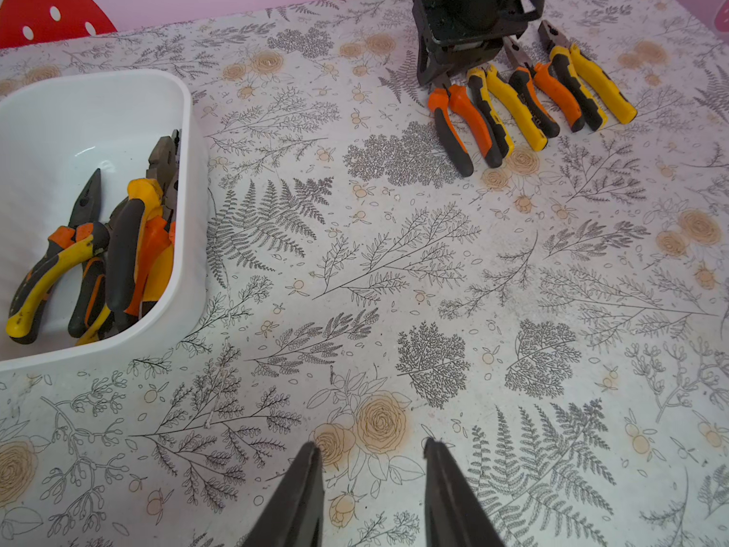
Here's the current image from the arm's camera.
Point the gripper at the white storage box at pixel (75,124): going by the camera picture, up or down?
up
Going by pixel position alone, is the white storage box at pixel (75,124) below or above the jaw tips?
above
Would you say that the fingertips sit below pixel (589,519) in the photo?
no
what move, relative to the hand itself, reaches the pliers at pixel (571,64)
8.6 inches to the right, 4.7 inches up, 14.5 inches forward
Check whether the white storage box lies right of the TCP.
no
